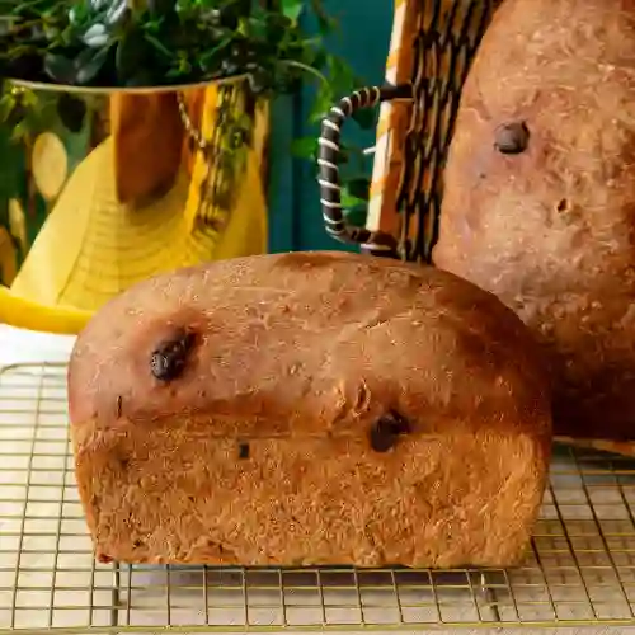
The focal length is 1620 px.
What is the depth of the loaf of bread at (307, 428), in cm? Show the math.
Edge pixels: (67, 404), (550, 413)
Real size ≈ 18.5 cm
Apparent size = sqrt((550 - 67)^2 + (413 - 404)^2) = 483 px
Distance = focal length * real size / apparent size = 1620 * 18.5 / 483 = 62.0 cm
